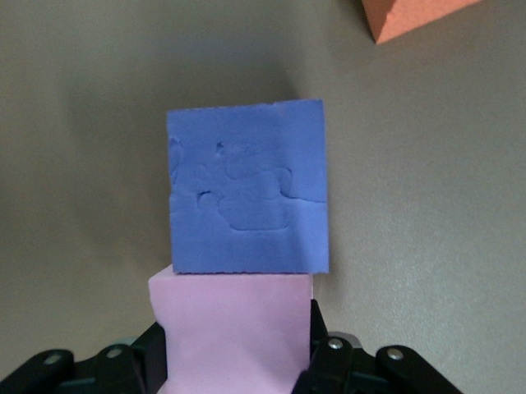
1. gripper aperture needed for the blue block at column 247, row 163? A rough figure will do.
2 inches.
